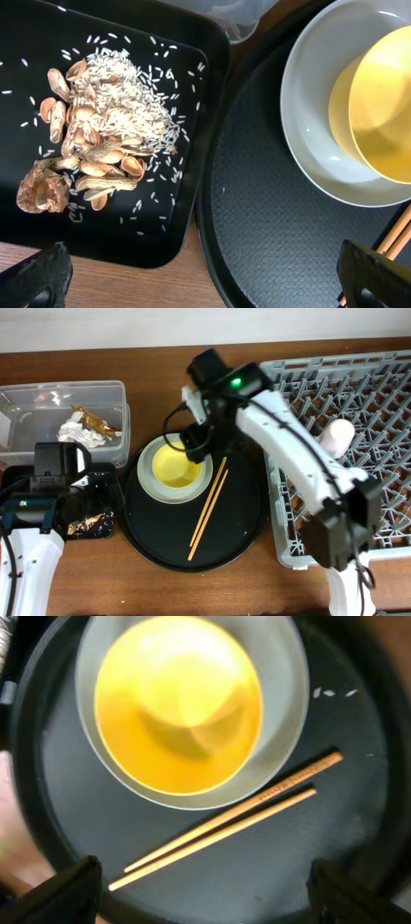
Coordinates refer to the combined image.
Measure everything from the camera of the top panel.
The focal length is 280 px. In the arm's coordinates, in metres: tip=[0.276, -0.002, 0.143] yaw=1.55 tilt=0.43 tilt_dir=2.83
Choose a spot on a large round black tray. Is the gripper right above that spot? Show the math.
Large round black tray: pixel (277, 243)
Spot straight below the gripper: (183, 188)
Gap right in the picture: about 0.088 m
Gap up in the picture: about -0.054 m
Picture right, in the arm's axes = (cos(yaw), sin(yaw)) = (cos(1.55), sin(1.55)) = (0.021, 1.000)
Picture up, in the arm's axes = (-sin(yaw), cos(yaw)) = (-1.000, 0.021)
Move = gap right * picture right + gap up * picture up = 0.088 * (0.021, 1.000) + (-0.054) * (-1.000, 0.021) = (0.056, 0.087) m
Target = tip + move = (0.276, -0.002) + (0.056, 0.087) = (0.332, 0.085) m
Length of the move = sqrt(0.056^2 + 0.087^2) = 0.103 m
Lined up (within 0.02 m)? 0.103 >= 0.02, so no
